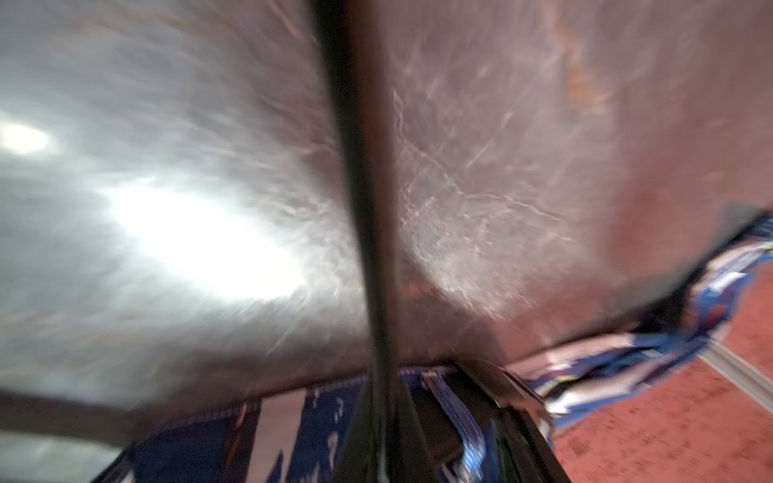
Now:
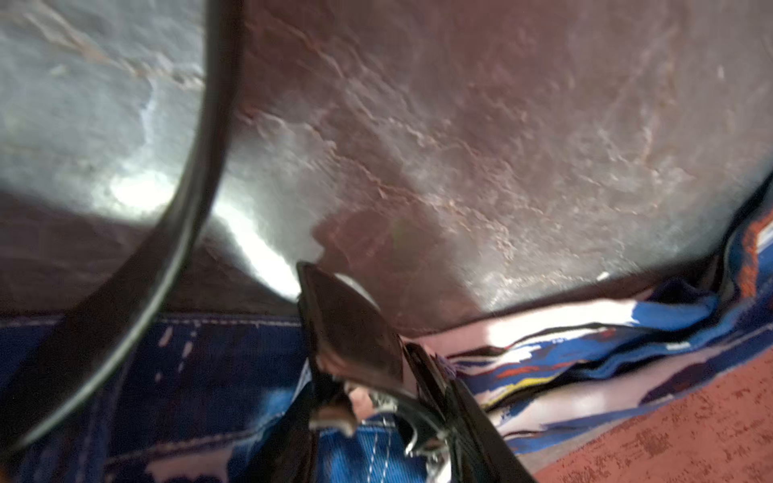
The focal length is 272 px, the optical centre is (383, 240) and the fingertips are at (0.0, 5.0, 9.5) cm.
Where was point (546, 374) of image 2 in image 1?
[576, 375]
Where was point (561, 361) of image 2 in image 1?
[586, 367]
